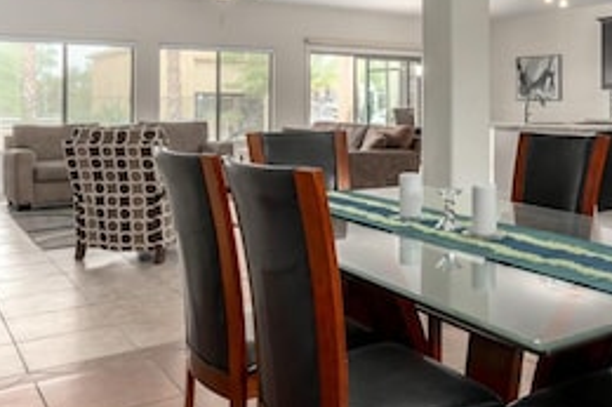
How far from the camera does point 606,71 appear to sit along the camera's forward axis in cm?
903

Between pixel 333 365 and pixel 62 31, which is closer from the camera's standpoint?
pixel 333 365

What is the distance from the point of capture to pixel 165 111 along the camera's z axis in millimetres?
9786

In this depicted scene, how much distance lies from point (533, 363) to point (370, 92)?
28.6 feet

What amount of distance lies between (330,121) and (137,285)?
6017 mm

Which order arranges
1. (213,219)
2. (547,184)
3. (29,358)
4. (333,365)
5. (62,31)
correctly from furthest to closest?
(62,31)
(29,358)
(547,184)
(213,219)
(333,365)

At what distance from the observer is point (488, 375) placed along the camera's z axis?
1.92 metres

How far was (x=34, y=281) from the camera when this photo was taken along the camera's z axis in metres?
4.77

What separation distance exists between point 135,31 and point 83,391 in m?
7.12

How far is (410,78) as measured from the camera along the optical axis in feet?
38.0

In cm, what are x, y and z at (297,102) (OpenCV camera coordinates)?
(-8, -156, 1041)

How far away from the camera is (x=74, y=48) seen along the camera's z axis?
9.19 metres

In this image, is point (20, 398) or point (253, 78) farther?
point (253, 78)

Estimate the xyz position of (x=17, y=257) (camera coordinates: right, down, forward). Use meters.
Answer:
(-2.00, 0.33, 5.46)

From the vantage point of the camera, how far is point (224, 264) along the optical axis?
6.15 feet

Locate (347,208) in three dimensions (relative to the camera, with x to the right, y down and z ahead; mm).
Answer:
(175, 8, 2728)

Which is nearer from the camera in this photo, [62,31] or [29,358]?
[29,358]

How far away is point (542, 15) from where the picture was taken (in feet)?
33.2

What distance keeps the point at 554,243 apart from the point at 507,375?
1.36 feet

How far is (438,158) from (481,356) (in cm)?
222

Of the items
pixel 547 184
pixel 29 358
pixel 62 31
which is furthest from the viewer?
pixel 62 31

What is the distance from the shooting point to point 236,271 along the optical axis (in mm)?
1853

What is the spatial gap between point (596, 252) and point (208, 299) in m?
1.09
